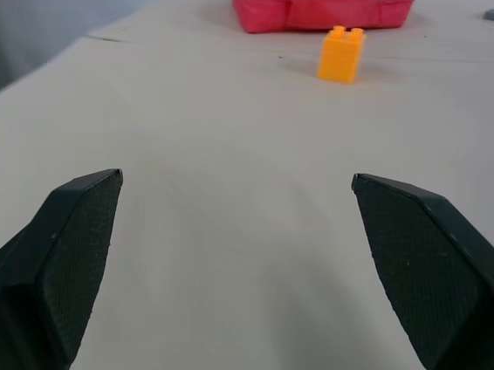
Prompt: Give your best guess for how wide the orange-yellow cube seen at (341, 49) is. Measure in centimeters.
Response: 3.3 cm

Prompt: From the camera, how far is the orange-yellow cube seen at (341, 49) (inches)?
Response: 12.2 in

